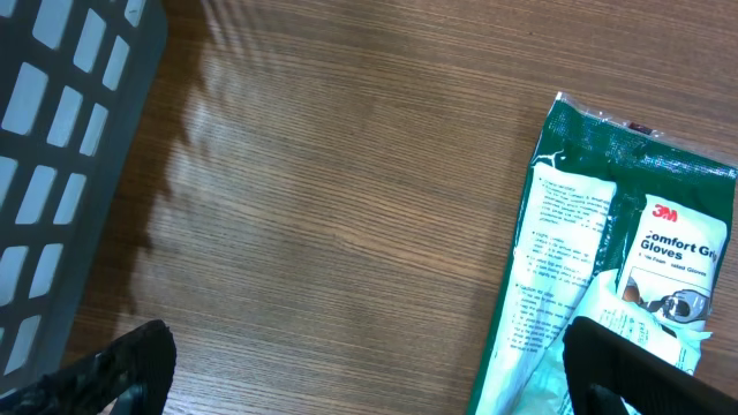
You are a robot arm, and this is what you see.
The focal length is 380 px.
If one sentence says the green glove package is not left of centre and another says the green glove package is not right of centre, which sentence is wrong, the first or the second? The second
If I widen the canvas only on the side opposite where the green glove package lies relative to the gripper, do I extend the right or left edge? Left
